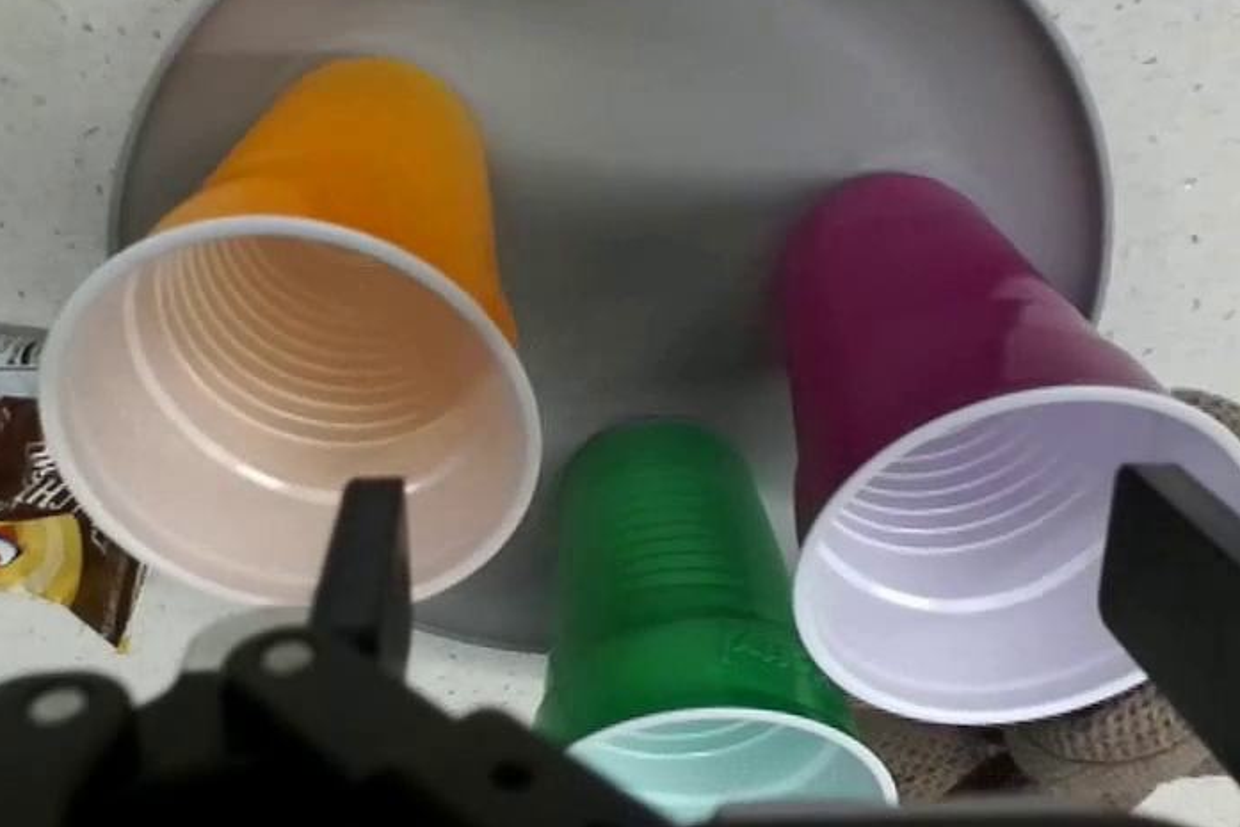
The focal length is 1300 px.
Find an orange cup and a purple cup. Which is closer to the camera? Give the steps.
Orange cup: pixel (308, 406), depth ≈ 27.4 cm
Purple cup: pixel (972, 406), depth ≈ 23.7 cm
Depths: 23.7 < 27.4
Closer to the camera: purple cup
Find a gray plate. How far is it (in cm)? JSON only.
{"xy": [719, 29], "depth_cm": 31.5}
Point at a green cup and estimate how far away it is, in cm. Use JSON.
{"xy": [694, 708], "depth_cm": 28.7}
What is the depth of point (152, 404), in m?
0.258
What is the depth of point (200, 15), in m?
0.299
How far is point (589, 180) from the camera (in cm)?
34.1
